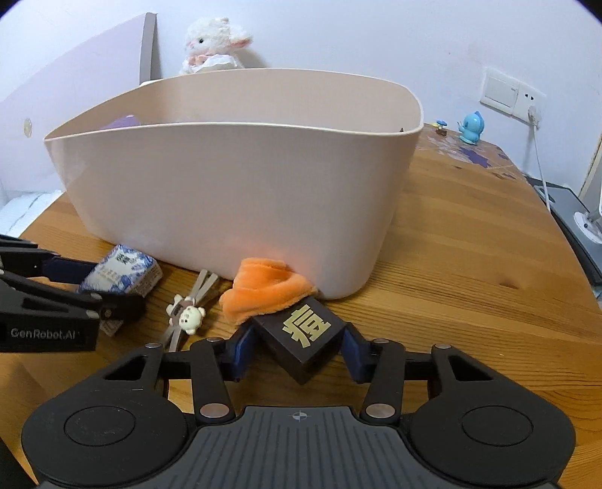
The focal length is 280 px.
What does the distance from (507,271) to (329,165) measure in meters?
0.22

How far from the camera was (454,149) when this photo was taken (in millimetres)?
422

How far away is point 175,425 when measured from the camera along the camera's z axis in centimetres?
4.9

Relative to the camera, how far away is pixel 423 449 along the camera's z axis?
43 millimetres

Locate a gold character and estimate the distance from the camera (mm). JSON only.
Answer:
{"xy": [307, 339], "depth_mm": 120}

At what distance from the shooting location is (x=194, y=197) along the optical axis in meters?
0.13

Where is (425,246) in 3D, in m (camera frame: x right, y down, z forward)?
(0.110, -0.016, 0.231)

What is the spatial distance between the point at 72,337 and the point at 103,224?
12.8cm

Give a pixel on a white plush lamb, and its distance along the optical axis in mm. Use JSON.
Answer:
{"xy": [215, 47], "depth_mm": 414}

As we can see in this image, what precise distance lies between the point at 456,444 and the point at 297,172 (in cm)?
10.4

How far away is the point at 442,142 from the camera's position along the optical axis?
1.436 feet

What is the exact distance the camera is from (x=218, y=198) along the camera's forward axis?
0.421ft

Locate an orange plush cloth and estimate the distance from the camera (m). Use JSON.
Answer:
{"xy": [265, 293], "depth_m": 0.134}

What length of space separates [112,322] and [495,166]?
57.5cm

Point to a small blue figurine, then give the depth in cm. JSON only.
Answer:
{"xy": [470, 130], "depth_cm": 44.0}

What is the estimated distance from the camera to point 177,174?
4.81 inches

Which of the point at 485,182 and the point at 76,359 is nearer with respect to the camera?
the point at 76,359

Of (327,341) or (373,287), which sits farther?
(373,287)

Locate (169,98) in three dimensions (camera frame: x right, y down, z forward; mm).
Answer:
(-165, -209, 280)

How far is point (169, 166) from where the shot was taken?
0.392 feet

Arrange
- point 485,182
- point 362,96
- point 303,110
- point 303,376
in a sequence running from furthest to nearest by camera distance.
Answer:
point 485,182
point 303,110
point 362,96
point 303,376
